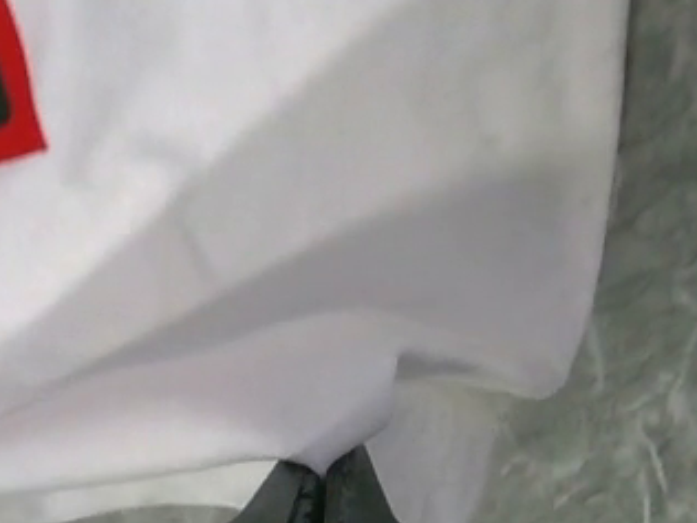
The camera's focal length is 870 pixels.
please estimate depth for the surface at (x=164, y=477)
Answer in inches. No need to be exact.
About 11 inches from the camera.
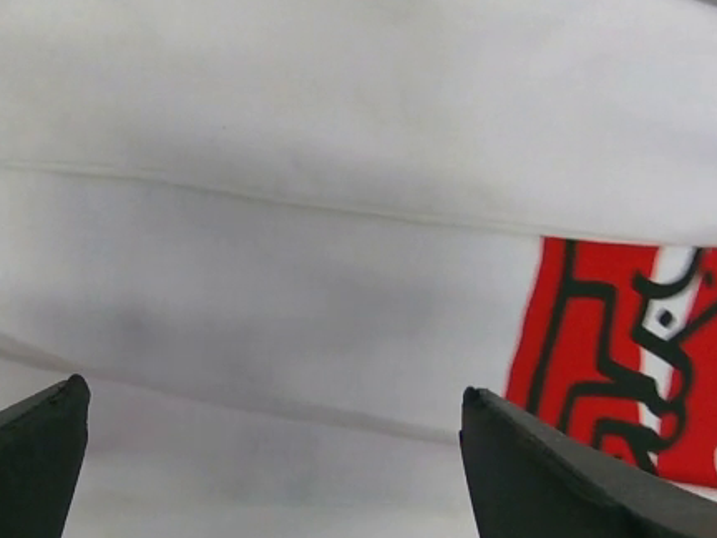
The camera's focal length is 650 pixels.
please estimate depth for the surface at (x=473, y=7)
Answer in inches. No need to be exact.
About 9 inches from the camera.
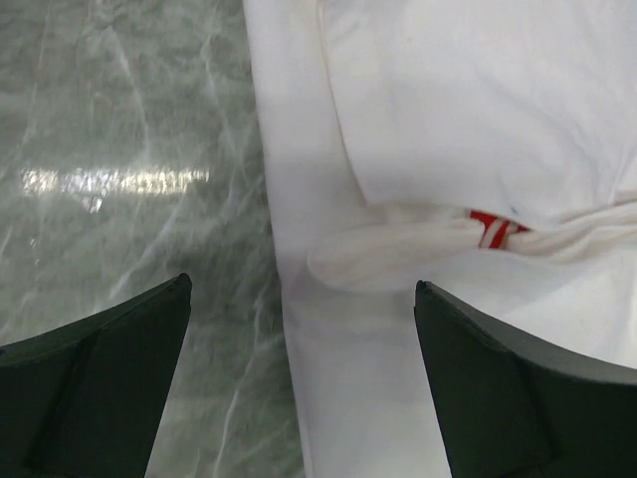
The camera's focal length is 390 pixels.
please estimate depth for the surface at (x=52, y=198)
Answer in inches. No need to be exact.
About 6 inches from the camera.
